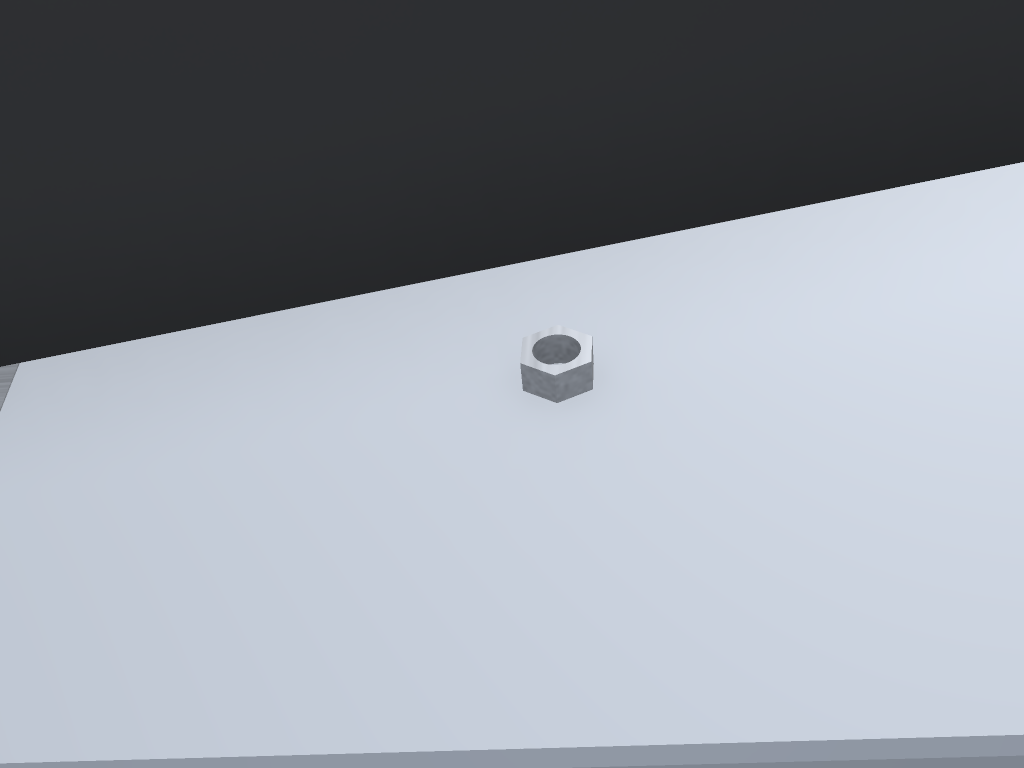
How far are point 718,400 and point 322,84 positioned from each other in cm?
9.1

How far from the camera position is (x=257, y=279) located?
0.284 m

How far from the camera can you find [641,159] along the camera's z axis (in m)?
0.287

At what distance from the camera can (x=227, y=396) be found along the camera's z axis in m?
0.271

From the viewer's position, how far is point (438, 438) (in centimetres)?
25.7

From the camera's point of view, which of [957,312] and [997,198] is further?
[997,198]

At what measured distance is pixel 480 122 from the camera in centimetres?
27.4

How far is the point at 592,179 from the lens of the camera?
288mm

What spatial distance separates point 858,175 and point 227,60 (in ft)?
0.433

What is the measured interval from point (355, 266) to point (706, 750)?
0.418 feet

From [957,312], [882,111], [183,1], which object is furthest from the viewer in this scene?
[882,111]

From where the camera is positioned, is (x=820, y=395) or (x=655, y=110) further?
(x=655, y=110)

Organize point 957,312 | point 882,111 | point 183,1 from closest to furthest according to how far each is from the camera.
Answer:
point 183,1 → point 957,312 → point 882,111

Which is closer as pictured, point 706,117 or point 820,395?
point 820,395

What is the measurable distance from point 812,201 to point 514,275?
0.215 ft

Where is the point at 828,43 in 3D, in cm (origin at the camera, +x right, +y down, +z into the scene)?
(6.1, -6.6, 28.1)

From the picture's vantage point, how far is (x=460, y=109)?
27.1cm

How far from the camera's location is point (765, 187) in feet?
0.979

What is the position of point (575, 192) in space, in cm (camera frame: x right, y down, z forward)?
(1.3, -3.8, 28.9)

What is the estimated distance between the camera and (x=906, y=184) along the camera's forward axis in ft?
1.005

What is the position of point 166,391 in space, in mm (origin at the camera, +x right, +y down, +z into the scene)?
(-65, 1, 273)

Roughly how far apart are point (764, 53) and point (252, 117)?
98mm

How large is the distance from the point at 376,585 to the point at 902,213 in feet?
0.461
